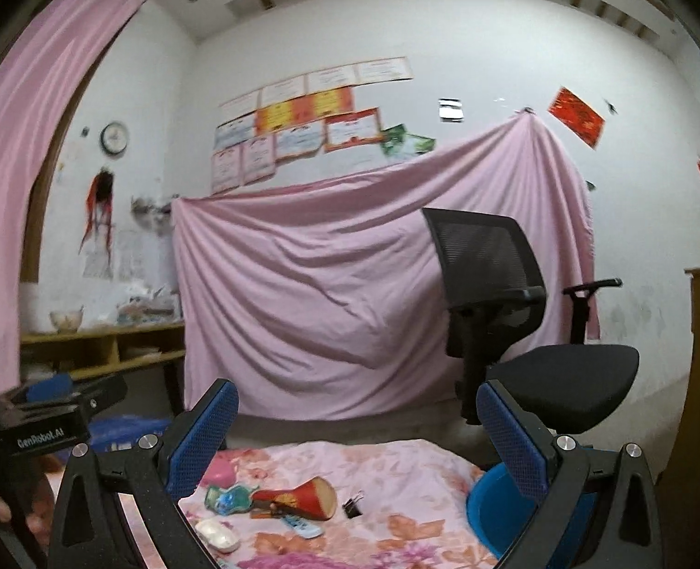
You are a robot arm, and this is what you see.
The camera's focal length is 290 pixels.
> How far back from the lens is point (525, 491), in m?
Estimated at 0.057 m.
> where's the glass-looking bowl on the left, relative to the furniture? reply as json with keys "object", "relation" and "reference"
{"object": "bowl", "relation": "on", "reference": "wooden shelf"}
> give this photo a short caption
gripper in a room with pink drapes
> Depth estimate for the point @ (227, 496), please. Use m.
The point @ (227, 496) sits about 0.244 m away.
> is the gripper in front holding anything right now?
no, its jaws are open and nothing is between them.
